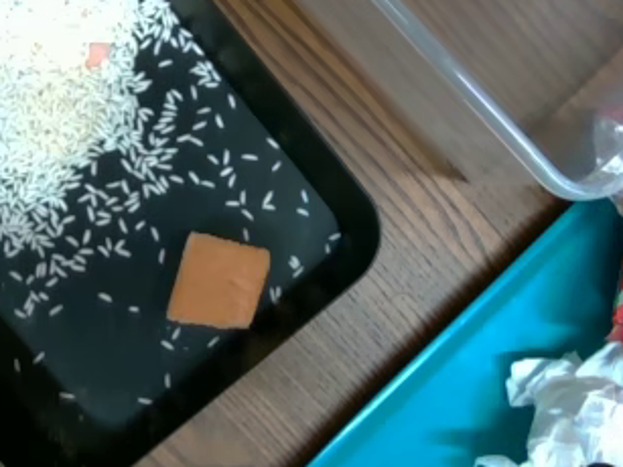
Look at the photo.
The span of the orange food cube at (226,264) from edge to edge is 4cm.
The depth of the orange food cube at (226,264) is 29cm.
